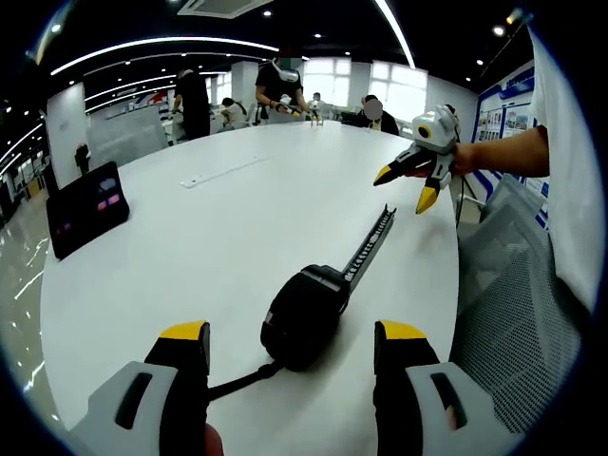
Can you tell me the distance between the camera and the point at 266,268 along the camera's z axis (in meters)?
0.261

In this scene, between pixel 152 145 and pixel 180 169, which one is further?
pixel 152 145

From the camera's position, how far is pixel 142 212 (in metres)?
0.350

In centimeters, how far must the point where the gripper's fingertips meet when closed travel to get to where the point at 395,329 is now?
5.5

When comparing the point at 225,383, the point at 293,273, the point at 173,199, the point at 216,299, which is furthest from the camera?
the point at 173,199

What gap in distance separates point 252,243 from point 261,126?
126.2 cm

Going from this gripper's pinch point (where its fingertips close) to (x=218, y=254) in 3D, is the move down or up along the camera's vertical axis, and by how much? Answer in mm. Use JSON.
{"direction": "up", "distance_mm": 27}

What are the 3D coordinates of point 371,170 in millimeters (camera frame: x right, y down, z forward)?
(243, -206, 623)

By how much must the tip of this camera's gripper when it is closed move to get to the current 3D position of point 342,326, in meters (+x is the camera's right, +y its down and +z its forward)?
(0.043, 0.044, 0.083)

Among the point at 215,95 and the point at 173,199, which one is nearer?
the point at 173,199

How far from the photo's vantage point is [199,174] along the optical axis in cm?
52.1

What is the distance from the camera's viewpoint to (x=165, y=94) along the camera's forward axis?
4.297m

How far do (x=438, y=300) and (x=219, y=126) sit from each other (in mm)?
3526

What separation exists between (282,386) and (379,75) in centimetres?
643.4

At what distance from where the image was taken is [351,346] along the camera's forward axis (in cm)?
17.9

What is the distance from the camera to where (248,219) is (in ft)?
1.140

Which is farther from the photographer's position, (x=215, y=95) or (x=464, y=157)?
(x=215, y=95)

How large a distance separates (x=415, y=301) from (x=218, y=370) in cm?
24.6

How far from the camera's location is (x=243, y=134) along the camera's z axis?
1024 mm

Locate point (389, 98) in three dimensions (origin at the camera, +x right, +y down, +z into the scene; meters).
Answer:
(2.530, -3.734, 4.302)

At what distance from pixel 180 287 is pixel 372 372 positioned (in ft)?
0.804

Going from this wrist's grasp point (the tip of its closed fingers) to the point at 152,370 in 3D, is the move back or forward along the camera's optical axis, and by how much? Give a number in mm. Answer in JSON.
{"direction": "back", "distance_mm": 65}

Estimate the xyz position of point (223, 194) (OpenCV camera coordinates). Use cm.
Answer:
(-16.8, -8.4, 42.1)

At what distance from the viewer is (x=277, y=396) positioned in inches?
5.28

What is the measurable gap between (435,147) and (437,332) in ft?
0.986

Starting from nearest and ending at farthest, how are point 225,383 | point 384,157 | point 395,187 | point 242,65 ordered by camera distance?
point 225,383 < point 395,187 < point 384,157 < point 242,65

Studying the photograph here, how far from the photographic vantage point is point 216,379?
139 millimetres
